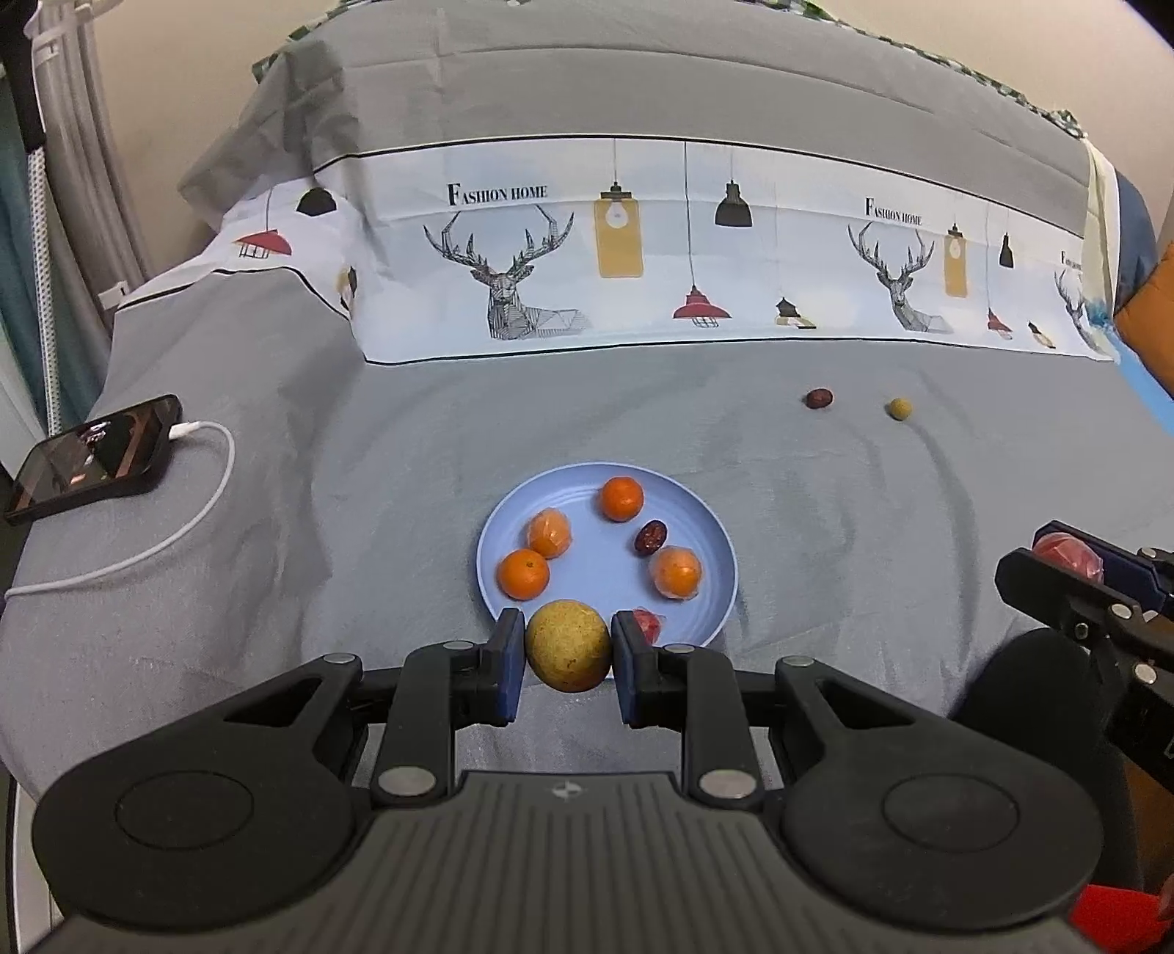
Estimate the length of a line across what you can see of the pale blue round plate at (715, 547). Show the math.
Actual size ≈ 20.3 cm
Opposite edges: (483, 528), (738, 569)
Size in the image = √((738 − 483)² + (569 − 528)²) = 258 px
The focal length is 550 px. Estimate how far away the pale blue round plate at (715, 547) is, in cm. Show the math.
Depth = focal length × actual size / size in the image = 550 × 20.3 / 258 = 43.3 cm
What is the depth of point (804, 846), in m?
0.05
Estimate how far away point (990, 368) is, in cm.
65.6
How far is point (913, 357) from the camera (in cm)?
65.7
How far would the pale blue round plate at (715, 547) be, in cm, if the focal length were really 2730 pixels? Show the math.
Depth = focal length × actual size / size in the image = 2730 × 20.3 / 258 = 214.8 cm
